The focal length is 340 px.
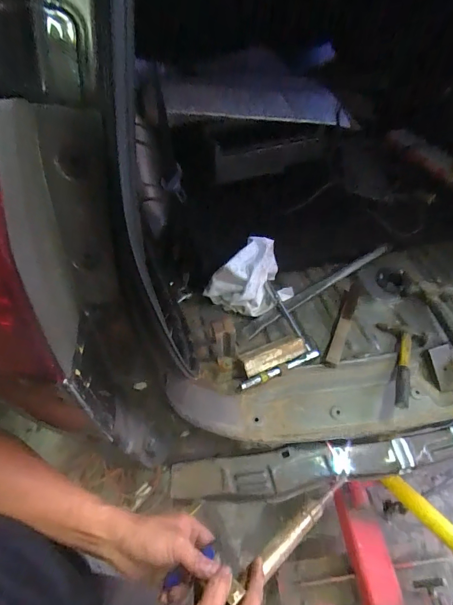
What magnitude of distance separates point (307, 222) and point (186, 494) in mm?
701

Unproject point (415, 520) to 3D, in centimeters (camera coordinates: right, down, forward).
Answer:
(65.1, 74.9, 111.9)

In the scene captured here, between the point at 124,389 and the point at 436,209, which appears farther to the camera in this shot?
the point at 436,209

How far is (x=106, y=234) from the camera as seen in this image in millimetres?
311

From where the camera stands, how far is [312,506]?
49.2 cm

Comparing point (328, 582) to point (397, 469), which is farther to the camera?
point (328, 582)

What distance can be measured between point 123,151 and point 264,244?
0.62 metres

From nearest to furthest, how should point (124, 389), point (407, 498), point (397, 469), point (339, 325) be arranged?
point (124, 389), point (397, 469), point (339, 325), point (407, 498)

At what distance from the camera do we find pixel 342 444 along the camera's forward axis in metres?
0.65

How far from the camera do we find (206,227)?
0.90m

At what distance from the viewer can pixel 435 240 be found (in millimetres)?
1019

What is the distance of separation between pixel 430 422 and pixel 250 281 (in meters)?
0.47

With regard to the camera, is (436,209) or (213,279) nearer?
(213,279)

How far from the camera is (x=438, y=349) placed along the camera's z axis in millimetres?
707

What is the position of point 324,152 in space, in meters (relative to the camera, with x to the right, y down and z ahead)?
(0.268, -0.410, 0.926)

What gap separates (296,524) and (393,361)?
1.336ft

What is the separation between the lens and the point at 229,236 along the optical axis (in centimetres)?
90.1

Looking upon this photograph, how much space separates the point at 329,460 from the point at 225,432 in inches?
8.16

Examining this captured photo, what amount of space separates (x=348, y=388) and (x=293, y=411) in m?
0.13

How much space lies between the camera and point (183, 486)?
2.022 feet

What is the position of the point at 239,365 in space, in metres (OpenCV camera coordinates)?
(0.029, 0.135, 0.725)

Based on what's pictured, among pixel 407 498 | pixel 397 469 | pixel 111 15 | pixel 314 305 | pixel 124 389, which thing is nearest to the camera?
pixel 111 15

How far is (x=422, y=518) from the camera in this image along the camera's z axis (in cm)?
92.9
